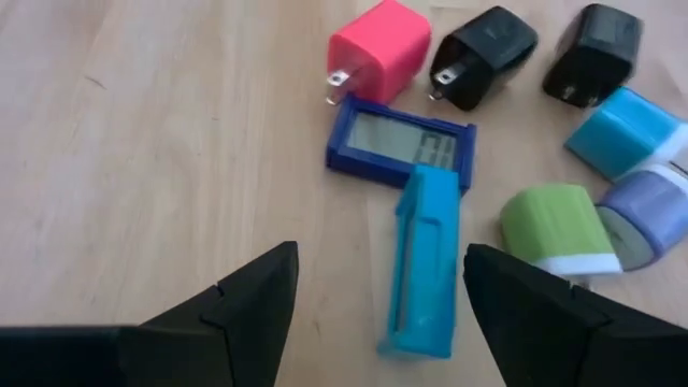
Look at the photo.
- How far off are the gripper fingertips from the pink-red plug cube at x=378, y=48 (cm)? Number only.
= 9.1
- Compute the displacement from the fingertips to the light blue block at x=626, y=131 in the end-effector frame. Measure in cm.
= right 10.8, then up 3.0, then forward 5.3
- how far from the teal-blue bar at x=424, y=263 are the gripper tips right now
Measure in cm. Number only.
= 1.4
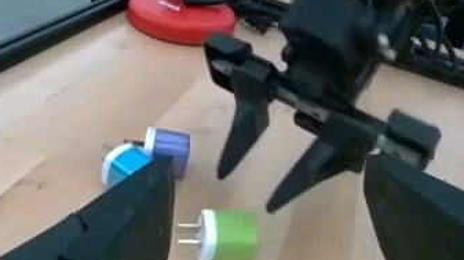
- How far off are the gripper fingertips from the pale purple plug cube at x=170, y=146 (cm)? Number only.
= 23.5
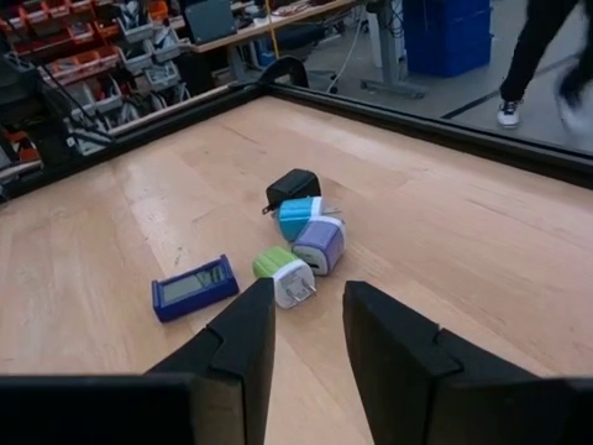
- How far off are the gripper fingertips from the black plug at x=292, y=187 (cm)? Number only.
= 24.5
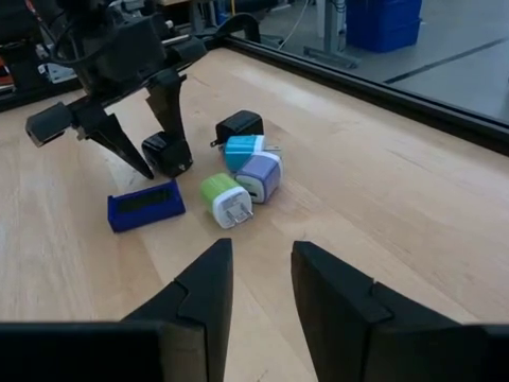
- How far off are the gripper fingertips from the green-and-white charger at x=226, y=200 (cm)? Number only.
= 14.8
